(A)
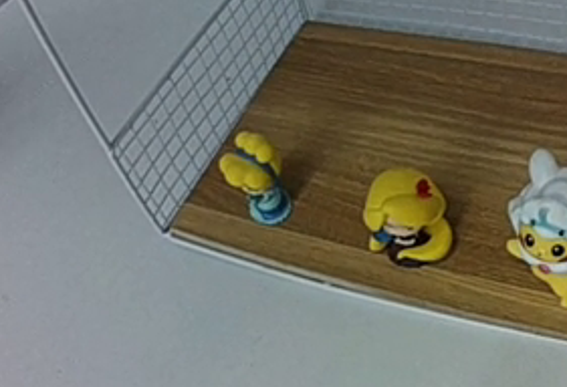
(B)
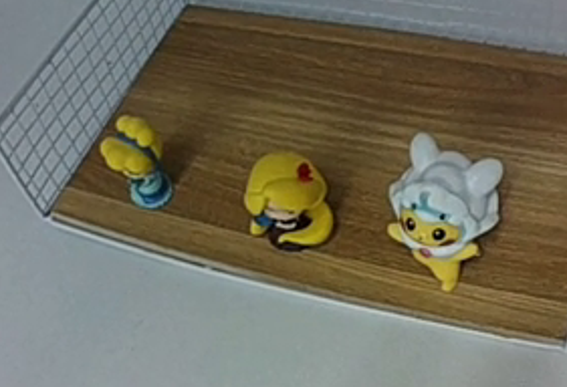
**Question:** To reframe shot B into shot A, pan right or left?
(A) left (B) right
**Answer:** A

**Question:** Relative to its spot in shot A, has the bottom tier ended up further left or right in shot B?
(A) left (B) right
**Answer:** A

